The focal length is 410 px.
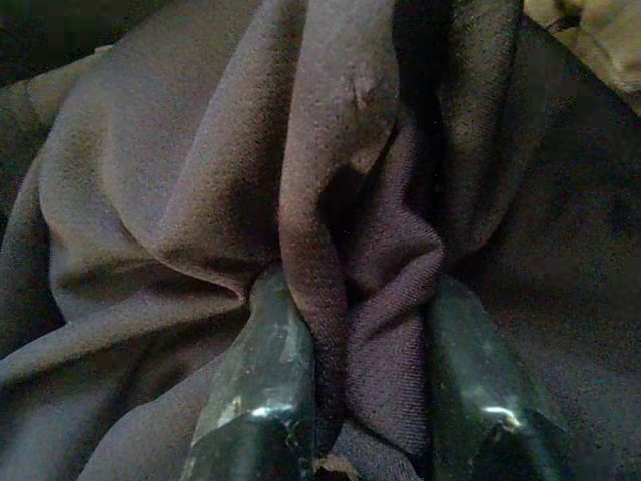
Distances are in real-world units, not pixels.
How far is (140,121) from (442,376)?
0.088 m

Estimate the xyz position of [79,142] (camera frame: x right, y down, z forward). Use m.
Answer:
(-0.064, -0.024, 0.105)

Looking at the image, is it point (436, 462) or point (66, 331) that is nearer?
point (436, 462)

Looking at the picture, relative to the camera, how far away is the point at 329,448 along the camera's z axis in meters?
0.072

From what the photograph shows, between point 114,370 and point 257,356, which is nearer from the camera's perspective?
point 257,356

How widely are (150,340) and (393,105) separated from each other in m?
0.084

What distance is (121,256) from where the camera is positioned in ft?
0.329

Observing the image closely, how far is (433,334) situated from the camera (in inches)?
2.72

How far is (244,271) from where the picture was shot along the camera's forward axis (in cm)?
8.8

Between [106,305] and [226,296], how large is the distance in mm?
39

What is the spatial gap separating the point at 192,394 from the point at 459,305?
0.198 ft

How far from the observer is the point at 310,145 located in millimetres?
63

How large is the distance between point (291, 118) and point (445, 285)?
4.2 centimetres

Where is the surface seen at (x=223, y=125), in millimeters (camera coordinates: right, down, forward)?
(-18, -20, 72)

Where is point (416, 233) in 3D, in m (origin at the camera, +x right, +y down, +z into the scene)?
(0.016, 0.000, 0.071)

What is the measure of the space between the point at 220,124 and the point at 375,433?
0.199ft

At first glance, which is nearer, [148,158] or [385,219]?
[385,219]

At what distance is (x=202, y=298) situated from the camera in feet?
0.322

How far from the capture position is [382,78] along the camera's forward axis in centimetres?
6.1

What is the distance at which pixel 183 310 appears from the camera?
9.9 cm

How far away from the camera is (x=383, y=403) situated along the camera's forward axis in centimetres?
6.9
